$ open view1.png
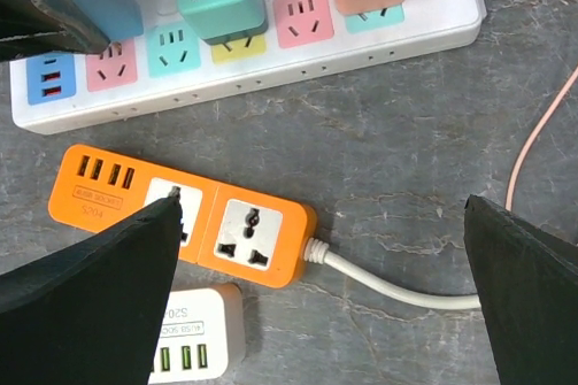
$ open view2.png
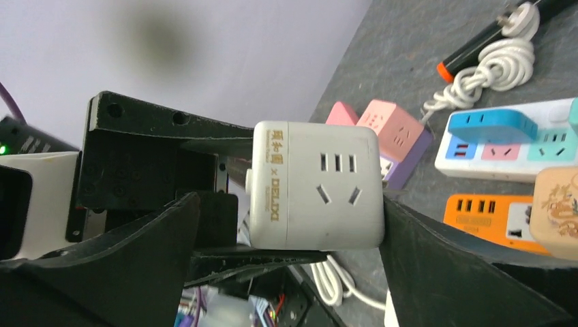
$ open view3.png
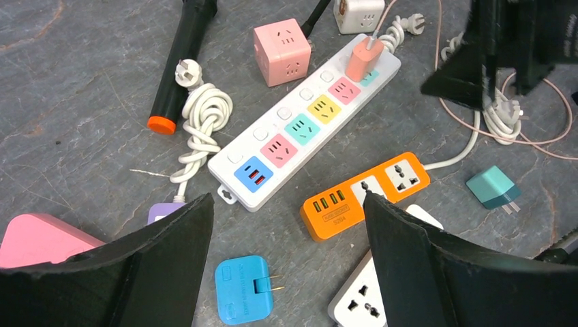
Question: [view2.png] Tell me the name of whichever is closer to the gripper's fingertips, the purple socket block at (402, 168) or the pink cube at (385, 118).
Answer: The pink cube.

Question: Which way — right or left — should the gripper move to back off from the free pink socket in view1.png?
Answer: Right.

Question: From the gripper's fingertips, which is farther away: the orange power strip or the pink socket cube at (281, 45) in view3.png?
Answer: The pink socket cube.

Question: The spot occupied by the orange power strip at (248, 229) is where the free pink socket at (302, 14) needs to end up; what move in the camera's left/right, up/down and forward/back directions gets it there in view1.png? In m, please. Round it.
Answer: 0.03 m left, 0.13 m down, 0.02 m back.

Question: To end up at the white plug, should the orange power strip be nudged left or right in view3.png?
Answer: Left.

